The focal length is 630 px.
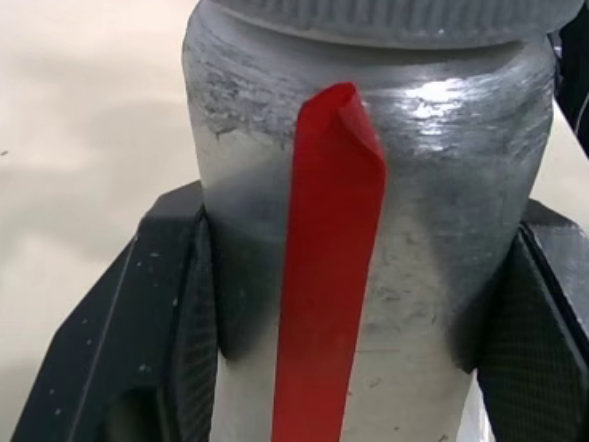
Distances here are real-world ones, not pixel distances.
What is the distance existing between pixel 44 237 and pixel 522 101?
27.2 cm

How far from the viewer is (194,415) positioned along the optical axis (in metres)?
0.072

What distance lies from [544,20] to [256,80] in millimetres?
29

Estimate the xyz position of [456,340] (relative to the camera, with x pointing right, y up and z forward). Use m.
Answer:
(0.020, -0.014, 0.079)

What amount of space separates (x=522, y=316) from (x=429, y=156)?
2.5 centimetres

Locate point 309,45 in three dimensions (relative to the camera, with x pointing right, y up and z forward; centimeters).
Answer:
(0.1, 1.7, 6.0)

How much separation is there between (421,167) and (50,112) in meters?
0.379

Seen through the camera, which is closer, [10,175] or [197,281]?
[197,281]

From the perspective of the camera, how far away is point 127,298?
6.8 centimetres

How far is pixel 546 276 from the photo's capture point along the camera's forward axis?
7.1 cm

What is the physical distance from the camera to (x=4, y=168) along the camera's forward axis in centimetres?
34.1

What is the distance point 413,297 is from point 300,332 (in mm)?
13

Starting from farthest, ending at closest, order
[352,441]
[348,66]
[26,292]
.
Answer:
[26,292] > [352,441] > [348,66]

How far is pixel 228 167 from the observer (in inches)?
2.74

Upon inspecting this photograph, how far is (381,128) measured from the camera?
0.061m

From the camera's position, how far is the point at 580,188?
0.352 m

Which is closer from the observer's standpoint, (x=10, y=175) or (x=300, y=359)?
(x=300, y=359)

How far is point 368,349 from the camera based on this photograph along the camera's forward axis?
0.245 feet

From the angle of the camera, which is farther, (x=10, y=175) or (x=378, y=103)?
(x=10, y=175)

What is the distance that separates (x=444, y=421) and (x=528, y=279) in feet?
0.092

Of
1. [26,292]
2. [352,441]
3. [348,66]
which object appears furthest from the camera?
[26,292]

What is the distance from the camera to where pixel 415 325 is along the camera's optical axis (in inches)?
2.90

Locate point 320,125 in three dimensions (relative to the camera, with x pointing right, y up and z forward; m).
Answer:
(0.003, 0.009, 0.061)
